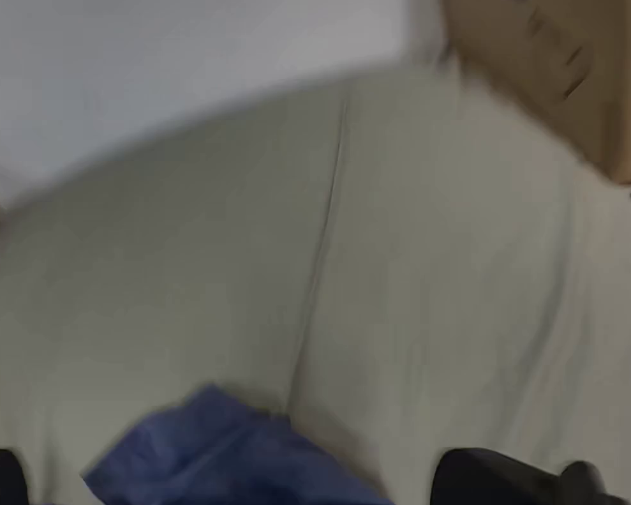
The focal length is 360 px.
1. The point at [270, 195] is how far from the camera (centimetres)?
About 51.6 centimetres.
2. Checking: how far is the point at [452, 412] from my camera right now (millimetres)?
That's 254 millimetres.
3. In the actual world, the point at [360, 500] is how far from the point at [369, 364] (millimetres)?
119 millimetres
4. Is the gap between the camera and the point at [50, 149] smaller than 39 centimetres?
Nope.
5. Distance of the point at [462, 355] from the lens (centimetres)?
Depth: 28.6 centimetres.
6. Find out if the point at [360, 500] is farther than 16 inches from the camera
Nope.
